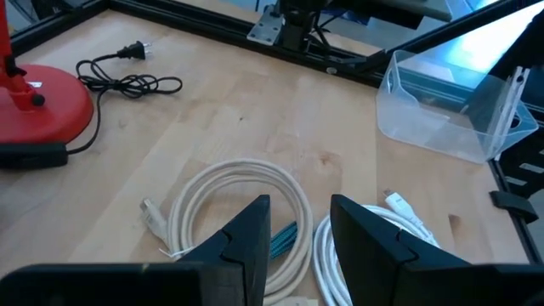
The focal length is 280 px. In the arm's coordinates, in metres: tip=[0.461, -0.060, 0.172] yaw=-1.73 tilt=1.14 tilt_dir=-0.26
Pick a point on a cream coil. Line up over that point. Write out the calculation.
Cream coil: pixel (234, 204)
Spot straight below the gripper: below the picture
Error right in the picture ≈ -0.020 m
Error up in the picture ≈ 0.110 m
Picture right, in the arm's axes = (cos(yaw), sin(yaw)) = (cos(-1.73), sin(-1.73)) = (-0.159, -0.987)
Picture up, in the arm's axes = (-sin(yaw), cos(yaw)) = (0.987, -0.159)
Move = error right * picture right + error up * picture up = -0.020 * (-0.159, -0.987) + 0.110 * (0.987, -0.159) = (0.112, 0.002) m
Goal = tip + move = (0.461, -0.060) + (0.112, 0.002) = (0.573, -0.058) m
Length of the move = sqrt(0.112^2 + 0.002^2) = 0.112 m
Already lined up (within 0.02 m)? 0.112 >= 0.02, so no
